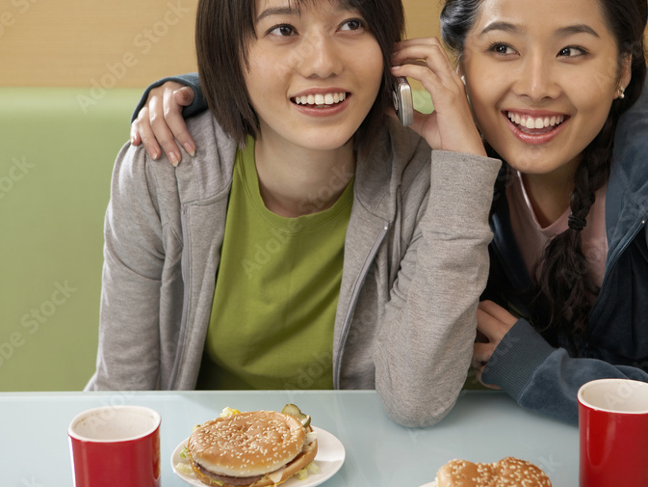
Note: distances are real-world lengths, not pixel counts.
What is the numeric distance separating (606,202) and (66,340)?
107 cm

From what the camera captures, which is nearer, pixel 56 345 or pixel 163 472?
pixel 163 472

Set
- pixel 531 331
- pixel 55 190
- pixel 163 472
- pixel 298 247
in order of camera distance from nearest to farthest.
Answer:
pixel 163 472 → pixel 531 331 → pixel 298 247 → pixel 55 190

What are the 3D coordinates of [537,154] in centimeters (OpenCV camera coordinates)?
(30, -12, 119)

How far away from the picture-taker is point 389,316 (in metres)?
1.15

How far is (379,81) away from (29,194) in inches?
31.4

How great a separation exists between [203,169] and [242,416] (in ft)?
1.46

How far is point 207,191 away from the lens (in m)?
1.24

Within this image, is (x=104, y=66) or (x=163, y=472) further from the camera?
(x=104, y=66)

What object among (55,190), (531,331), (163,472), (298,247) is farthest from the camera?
(55,190)

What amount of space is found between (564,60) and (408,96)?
0.23 metres

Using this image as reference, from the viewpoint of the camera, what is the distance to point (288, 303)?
1278mm

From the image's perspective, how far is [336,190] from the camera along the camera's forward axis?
1292 millimetres

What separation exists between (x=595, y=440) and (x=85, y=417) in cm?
48

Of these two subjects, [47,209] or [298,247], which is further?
[47,209]

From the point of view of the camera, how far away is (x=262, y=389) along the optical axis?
4.49ft

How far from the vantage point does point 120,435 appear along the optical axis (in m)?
0.82

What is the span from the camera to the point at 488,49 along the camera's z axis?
1208mm

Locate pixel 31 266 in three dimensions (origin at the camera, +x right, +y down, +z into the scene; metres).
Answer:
(-0.55, 0.04, 1.69)

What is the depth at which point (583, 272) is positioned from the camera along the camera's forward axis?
49.5 inches

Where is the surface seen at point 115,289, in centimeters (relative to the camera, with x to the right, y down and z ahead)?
(-30, 7, 127)

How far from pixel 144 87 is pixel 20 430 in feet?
2.97

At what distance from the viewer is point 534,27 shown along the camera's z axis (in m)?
1.16
